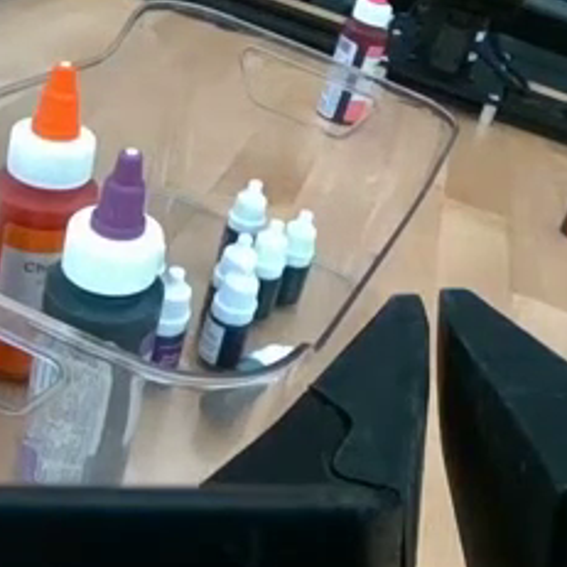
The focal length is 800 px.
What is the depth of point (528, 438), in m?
0.07
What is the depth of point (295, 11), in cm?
83.2
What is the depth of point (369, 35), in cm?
61.9
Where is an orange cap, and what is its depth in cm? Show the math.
Location: (57, 128)
Opposite edges: (56, 65), (56, 141)
Size in the image = 141 − 65 = 76 px
Real size ≈ 2.4 cm
Distance = focal length × real size ÷ size in the image = 800 × 2.4 ÷ 76 = 25.3 cm
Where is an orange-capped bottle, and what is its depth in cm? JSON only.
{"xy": [42, 190], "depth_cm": 25.5}
